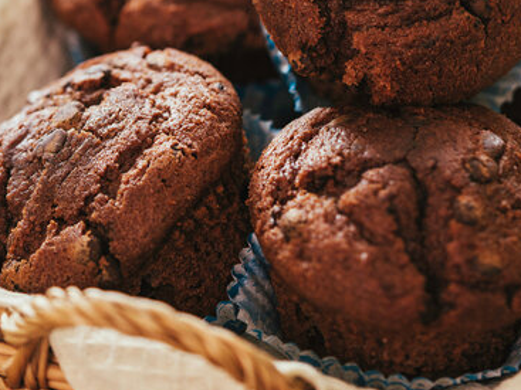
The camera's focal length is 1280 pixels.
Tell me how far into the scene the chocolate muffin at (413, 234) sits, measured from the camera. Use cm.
25.0 cm.

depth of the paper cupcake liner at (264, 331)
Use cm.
26.8 cm.

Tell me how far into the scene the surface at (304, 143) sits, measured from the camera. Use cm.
26.7 cm.

